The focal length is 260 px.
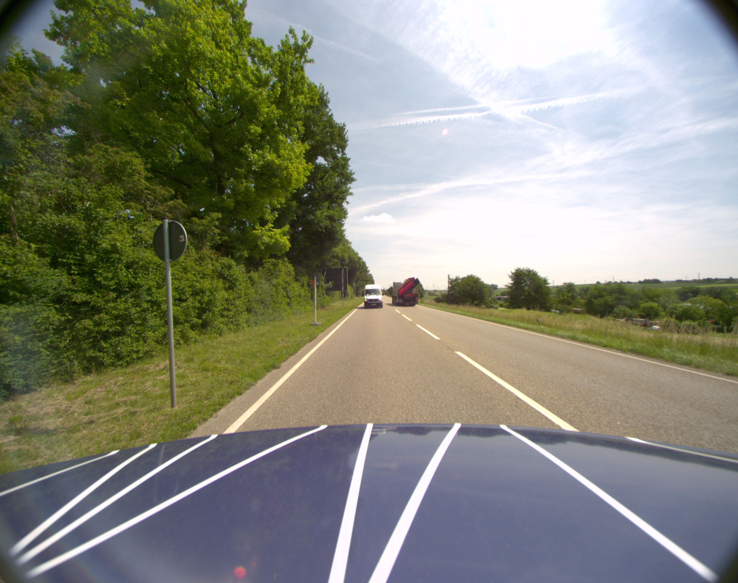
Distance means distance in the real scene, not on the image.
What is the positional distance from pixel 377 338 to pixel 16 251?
26.8ft

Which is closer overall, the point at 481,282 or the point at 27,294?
the point at 27,294

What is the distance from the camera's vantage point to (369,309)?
27.1 metres

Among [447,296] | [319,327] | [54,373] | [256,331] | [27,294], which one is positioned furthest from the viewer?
[447,296]

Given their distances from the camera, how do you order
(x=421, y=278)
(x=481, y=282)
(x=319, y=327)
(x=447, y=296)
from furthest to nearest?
(x=447, y=296), (x=481, y=282), (x=421, y=278), (x=319, y=327)

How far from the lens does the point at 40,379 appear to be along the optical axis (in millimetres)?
4171

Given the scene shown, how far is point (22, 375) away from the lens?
3.83m

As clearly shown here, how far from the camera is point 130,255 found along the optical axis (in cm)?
541

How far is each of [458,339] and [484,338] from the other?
3.28 ft

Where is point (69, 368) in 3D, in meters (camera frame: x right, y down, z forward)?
(-5.23, 1.29, 4.51)

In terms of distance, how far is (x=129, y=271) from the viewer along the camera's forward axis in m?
5.53

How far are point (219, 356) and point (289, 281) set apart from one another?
437 inches

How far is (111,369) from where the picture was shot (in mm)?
5089

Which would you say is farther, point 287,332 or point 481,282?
point 481,282

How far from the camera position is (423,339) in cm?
908

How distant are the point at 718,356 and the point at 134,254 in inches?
586

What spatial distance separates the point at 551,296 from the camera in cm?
7739

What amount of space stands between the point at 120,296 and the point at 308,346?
471 centimetres

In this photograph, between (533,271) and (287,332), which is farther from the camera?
(533,271)

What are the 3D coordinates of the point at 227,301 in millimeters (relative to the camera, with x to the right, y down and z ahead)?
(-5221, 272, 9454)

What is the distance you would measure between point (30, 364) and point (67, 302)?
1.05 meters

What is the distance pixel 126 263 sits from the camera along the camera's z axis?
5.22m

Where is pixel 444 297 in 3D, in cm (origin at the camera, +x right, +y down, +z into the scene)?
(2253, 86, 7913)
